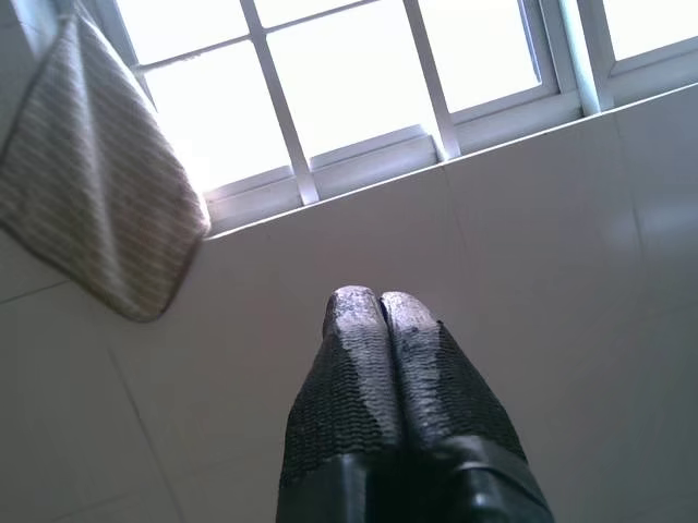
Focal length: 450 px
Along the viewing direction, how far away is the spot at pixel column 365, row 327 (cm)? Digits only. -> 7.3
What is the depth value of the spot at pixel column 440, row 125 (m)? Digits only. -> 0.470
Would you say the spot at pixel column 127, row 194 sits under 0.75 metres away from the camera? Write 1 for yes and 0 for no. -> 1
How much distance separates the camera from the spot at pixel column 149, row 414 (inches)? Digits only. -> 17.4
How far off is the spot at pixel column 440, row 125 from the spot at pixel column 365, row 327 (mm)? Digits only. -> 436
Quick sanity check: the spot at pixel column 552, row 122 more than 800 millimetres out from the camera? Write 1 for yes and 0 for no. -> 0
